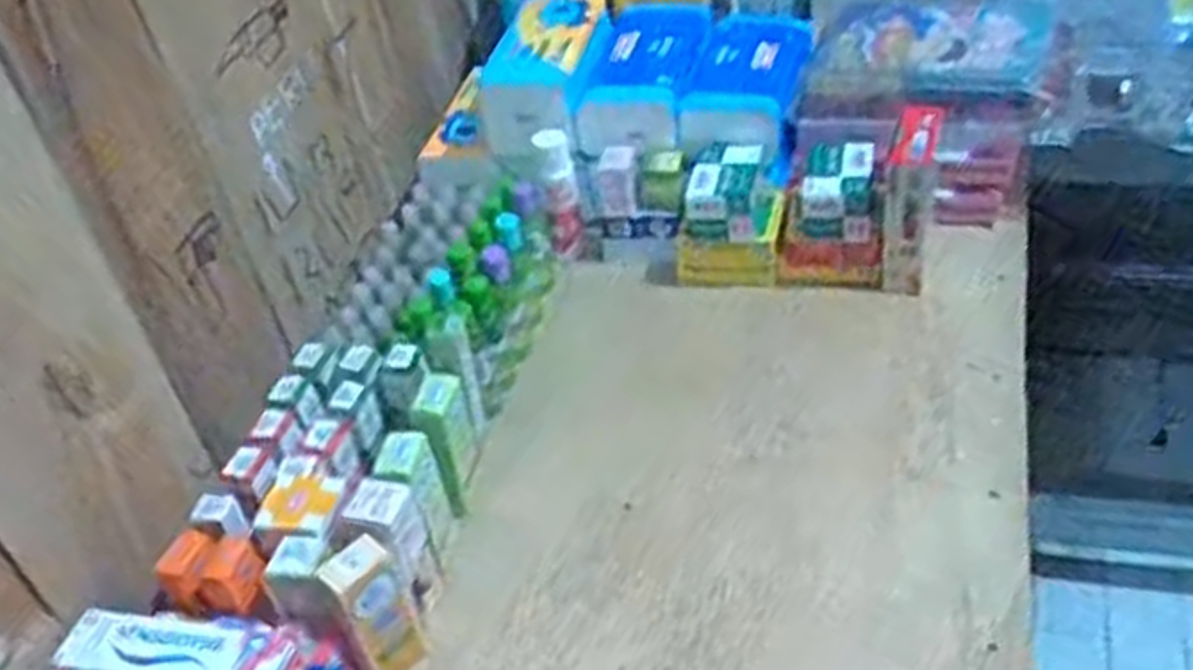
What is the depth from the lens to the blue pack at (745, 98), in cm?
120.4
